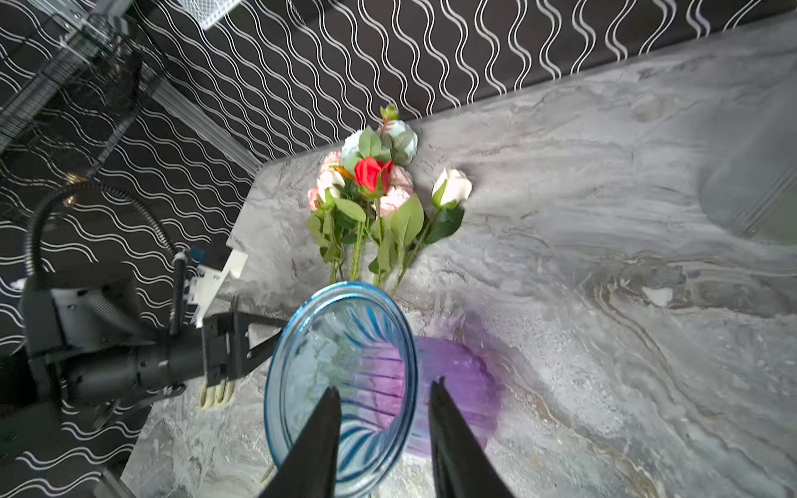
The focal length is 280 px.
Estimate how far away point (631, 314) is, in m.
0.269
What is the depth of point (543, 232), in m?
0.342
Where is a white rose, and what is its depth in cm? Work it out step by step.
Location: (458, 187)
Edges: (433, 190), (470, 182)
Size in pixels = sqrt((470 - 433)^2 + (190 - 182)^2) = 38 px
Physical size ≈ 5.3 cm
Distance from the camera = focal length * physical size / size in pixels = 280 * 5.3 / 38 = 39.1 cm
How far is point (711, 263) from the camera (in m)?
0.257
